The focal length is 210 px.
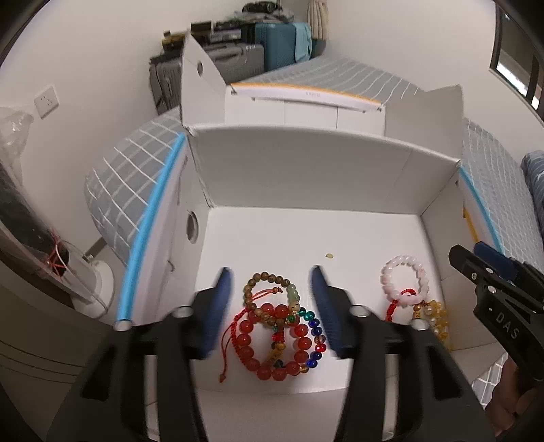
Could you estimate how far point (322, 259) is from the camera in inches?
9.13

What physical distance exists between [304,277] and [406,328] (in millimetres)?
161

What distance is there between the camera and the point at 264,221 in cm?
25.8

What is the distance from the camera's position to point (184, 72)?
15.5cm

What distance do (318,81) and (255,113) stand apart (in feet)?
1.692

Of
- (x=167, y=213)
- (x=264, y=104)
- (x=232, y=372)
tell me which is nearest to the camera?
(x=167, y=213)

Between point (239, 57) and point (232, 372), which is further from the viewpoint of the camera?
point (239, 57)

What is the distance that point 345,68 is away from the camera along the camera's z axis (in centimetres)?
78.6

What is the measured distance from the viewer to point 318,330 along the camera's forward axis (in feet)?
0.604

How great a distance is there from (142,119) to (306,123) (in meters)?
0.739

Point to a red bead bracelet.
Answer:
[272, 343]

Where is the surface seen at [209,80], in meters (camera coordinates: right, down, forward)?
(-0.085, -0.199, 0.233)

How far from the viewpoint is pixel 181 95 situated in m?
0.157

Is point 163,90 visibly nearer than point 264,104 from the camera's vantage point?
No

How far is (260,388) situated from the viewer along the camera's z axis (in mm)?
155

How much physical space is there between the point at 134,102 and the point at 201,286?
83.8cm

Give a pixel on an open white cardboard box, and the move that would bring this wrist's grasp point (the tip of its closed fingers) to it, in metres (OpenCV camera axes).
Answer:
[305,176], offset (0.039, -0.086, 0.092)

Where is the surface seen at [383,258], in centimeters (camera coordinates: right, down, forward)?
(14.3, 4.5, 23.4)

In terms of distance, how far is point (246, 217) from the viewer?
0.260 metres

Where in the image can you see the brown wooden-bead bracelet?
(264, 284)
